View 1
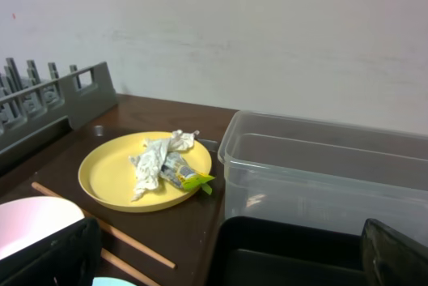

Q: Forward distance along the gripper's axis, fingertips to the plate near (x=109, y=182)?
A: 23.9 centimetres
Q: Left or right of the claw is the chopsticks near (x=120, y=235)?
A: Left
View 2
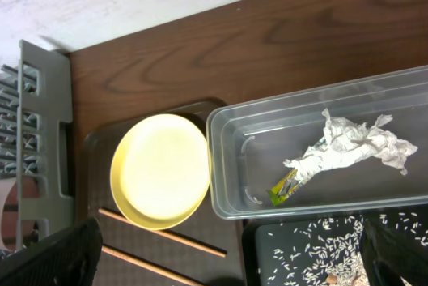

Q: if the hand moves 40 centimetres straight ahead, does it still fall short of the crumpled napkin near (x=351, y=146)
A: Nope
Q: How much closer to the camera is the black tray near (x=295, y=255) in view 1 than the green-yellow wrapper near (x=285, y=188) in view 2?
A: 5.8 centimetres
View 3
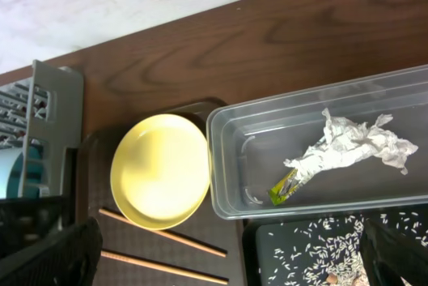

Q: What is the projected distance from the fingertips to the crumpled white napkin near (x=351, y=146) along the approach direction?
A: 21.3 centimetres
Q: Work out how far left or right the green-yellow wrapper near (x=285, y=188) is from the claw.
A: Right: 7.3 centimetres
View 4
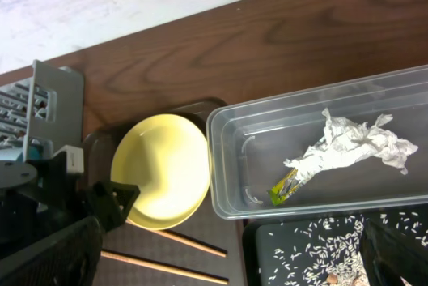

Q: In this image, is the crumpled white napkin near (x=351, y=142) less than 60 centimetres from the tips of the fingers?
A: Yep
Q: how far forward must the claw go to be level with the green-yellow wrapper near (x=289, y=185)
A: 21.4 centimetres
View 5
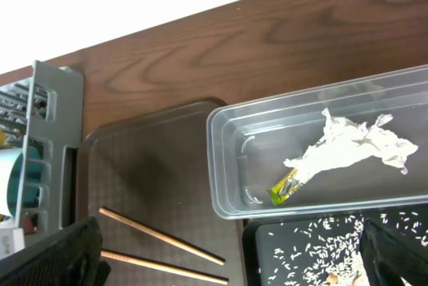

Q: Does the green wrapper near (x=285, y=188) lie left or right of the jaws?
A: Right
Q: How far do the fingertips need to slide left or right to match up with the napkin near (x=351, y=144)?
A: Right: 14.7 centimetres
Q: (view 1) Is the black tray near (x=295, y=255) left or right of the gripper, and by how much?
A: Right: 7.2 centimetres
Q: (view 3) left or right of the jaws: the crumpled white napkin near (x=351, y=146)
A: Right
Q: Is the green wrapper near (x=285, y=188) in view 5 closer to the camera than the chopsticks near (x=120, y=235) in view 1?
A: Nope
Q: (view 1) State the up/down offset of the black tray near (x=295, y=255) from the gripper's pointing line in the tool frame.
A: Down: 15.3 centimetres
